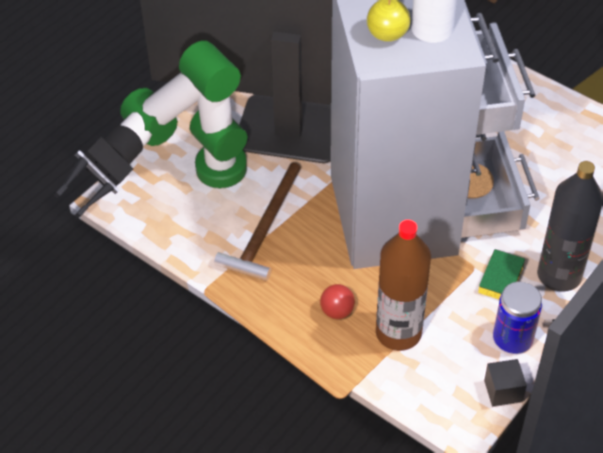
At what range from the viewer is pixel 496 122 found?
7.160ft

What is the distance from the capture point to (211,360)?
325.1 centimetres

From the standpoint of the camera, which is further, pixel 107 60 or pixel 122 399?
pixel 107 60

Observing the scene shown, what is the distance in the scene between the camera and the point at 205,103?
2.377 metres

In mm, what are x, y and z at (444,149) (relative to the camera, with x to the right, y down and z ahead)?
(252, -136, 2173)

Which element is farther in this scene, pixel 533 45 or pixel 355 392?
pixel 533 45

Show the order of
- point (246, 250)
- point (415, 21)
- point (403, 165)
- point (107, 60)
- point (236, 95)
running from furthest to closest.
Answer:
point (107, 60) > point (236, 95) > point (246, 250) > point (403, 165) > point (415, 21)

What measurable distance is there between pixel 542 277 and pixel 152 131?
82.1 cm

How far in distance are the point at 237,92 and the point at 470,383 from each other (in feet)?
2.870

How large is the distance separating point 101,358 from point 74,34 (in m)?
1.283

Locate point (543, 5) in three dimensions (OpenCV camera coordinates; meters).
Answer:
(0.810, -0.740, 4.125)

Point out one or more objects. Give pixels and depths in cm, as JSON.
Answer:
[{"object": "sponge", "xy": [500, 273], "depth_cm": 236.5}, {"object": "hammer", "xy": [260, 232], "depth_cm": 243.3}]

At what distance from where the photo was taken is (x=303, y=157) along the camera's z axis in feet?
8.472

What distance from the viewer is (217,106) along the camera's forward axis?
7.815 ft

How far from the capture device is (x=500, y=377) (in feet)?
7.159

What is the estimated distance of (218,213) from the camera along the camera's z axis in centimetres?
250.1

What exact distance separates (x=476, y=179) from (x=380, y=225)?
30.6cm

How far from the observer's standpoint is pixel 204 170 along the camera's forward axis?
2.528 metres
